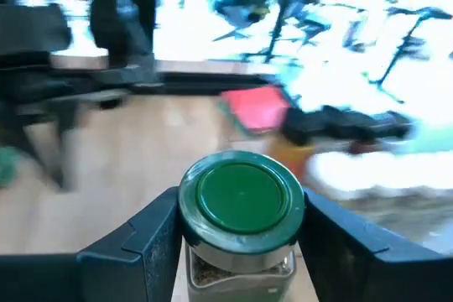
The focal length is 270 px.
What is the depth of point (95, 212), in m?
0.337
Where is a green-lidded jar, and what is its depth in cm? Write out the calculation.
Location: (240, 198)
Edge pixels: (180, 212), (304, 212)
Apparent span = 304 - 180 = 124 px
Physical span ≈ 3.9 cm
Distance = focal length · physical span / apparent span = 270 · 3.9 / 124 = 8.5 cm
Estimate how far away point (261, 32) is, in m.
2.730
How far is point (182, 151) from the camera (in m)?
0.449
